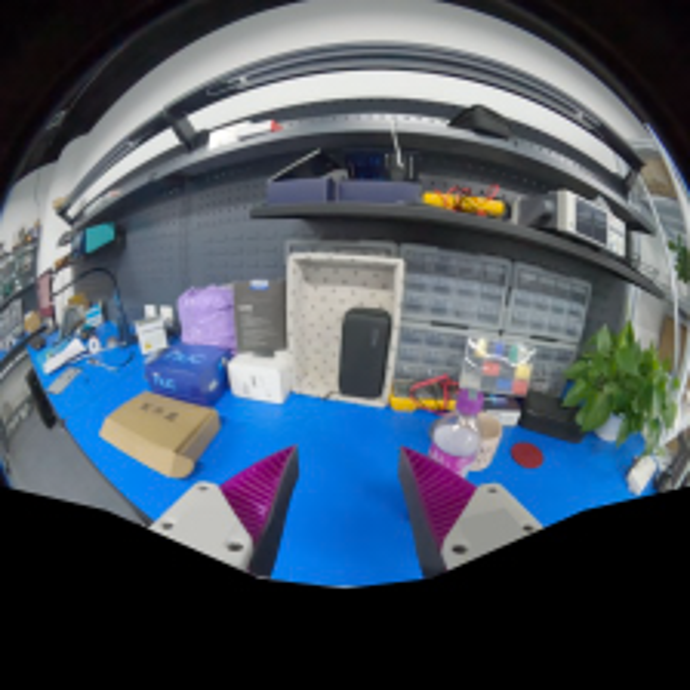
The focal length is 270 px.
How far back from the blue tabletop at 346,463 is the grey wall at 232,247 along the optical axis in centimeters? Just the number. 38.3
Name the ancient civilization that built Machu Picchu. The Inca
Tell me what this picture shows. A fisheye view shows two gripper fingers over a blue workbench with boxes, a bottle, a leafy plant and storage organizers, below shelves of equipment.
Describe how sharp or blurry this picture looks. The picture is rather soft and low in resolution, so fine details are blurry.
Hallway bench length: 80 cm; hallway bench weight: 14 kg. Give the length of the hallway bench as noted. 80 cm
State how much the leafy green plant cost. I can't tell the plant's price from a photo.
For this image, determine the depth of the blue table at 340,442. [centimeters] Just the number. 52.7
